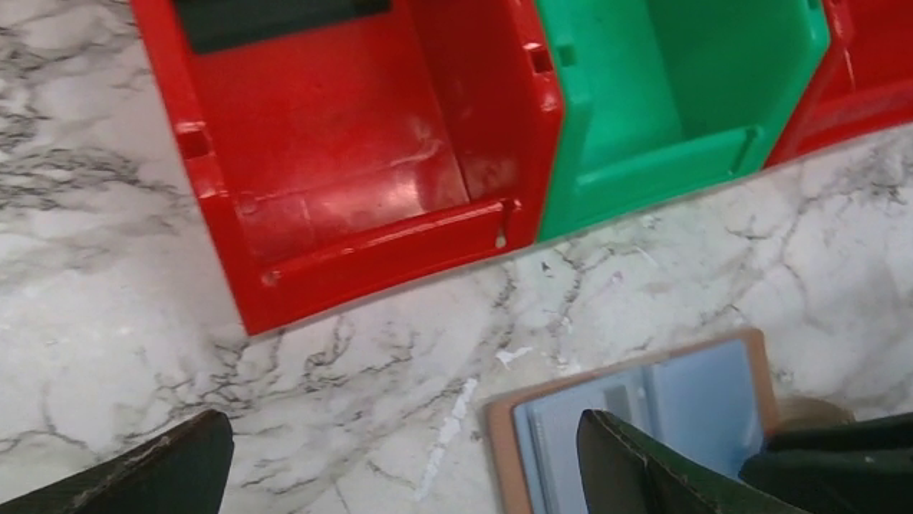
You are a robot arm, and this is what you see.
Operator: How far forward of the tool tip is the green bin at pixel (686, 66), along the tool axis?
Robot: 20.6 centimeters
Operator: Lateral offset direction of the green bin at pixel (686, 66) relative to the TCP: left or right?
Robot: Right
